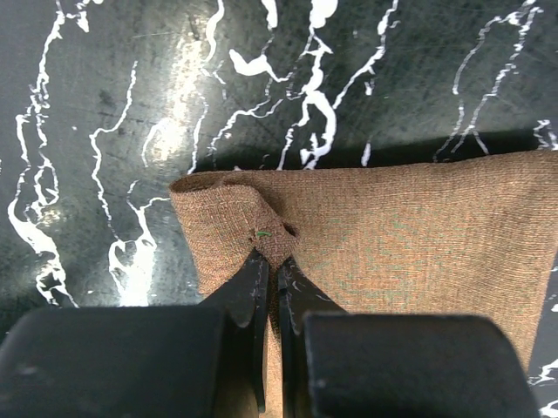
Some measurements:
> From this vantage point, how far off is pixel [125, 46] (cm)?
13
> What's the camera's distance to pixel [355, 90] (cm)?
14
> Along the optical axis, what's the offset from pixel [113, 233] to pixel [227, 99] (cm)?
-4
